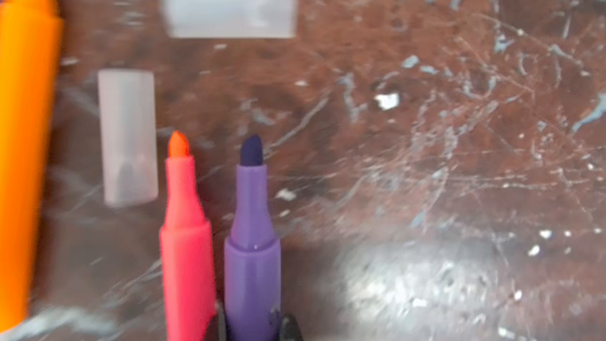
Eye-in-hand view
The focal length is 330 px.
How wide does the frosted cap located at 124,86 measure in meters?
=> 0.018
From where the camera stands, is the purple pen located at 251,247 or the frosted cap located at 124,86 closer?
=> purple pen
